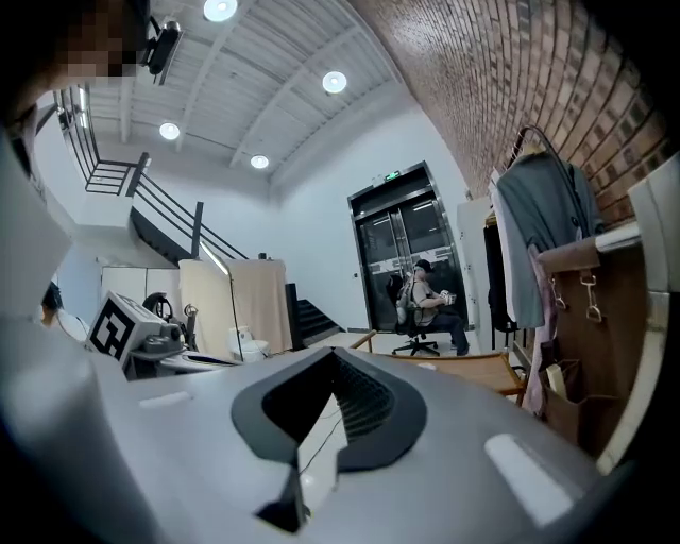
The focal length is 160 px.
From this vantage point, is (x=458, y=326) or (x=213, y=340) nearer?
(x=458, y=326)

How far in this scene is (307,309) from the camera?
4.06 metres

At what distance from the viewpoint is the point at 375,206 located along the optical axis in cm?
347.6

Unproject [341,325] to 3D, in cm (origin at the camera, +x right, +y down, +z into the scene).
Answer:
(9.2, 140.2, 384.7)

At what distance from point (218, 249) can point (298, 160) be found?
381.9cm

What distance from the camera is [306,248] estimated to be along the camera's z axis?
448.7 cm

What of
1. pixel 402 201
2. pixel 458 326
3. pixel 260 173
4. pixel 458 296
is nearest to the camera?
pixel 458 326

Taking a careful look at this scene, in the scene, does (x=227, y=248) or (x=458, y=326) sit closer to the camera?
(x=458, y=326)

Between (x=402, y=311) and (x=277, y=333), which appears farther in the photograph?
(x=277, y=333)

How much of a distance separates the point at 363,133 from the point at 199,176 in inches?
187.02

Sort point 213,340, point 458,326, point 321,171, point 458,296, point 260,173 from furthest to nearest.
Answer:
point 260,173 > point 321,171 > point 458,296 > point 213,340 > point 458,326

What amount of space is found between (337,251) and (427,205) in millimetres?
2250

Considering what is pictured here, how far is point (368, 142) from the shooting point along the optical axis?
3337mm

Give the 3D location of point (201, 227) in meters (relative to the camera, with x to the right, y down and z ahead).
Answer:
(-3.239, -0.978, 3.083)

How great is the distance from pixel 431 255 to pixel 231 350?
379.4cm

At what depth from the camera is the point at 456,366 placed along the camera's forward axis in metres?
0.54

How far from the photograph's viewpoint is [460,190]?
7.557 feet

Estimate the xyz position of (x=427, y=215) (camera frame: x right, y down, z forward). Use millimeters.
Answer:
(1770, -1064, 2845)

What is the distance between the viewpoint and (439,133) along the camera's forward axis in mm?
2356

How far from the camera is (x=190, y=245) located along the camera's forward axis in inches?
113.00

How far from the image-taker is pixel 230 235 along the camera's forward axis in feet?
12.94

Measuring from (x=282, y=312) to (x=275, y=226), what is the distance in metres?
3.34

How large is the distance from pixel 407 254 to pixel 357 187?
1947 millimetres
